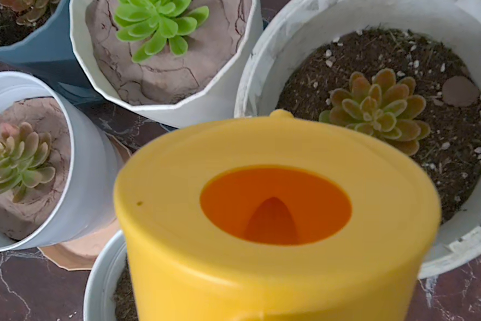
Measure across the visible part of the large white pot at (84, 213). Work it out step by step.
Actual size ~ 12.9 cm
Edges: (11, 71), (34, 246)
Apparent size = sqrt((34 - 11)**2 + (246 - 71)**2) = 177 px
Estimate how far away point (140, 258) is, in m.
0.087
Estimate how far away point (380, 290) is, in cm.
8.1
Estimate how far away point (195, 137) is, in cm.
12.3
